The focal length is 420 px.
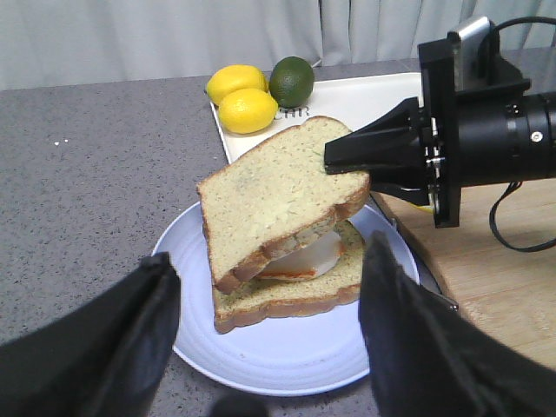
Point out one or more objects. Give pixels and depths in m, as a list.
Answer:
- white tray [365, 96]: 0.672 m
- lime [291, 80]: 0.601 m
- sandwich [295, 291]: 0.345 m
- bread [270, 195]: 0.316 m
- plate [278, 356]: 0.324 m

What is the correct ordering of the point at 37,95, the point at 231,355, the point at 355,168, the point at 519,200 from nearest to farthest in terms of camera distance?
the point at 355,168, the point at 231,355, the point at 519,200, the point at 37,95

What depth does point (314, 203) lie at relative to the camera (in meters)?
0.295

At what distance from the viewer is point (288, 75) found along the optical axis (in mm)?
602

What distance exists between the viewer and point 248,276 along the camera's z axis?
0.295 m

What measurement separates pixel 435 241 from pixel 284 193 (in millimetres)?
173

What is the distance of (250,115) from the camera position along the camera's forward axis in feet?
1.801

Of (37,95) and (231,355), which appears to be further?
(37,95)

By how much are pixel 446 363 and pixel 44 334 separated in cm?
6.7

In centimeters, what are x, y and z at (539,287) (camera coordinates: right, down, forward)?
(21.8, 8.2, 36.0)

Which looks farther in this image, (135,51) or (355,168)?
(135,51)

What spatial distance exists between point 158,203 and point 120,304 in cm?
39.8

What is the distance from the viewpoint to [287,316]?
0.349 metres

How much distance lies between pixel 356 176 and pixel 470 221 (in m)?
0.188

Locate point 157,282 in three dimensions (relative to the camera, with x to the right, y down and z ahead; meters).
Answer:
(-0.027, 0.021, 0.094)

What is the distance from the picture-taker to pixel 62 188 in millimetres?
483

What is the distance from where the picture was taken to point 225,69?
23.84 inches

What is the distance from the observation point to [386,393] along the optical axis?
0.318ft
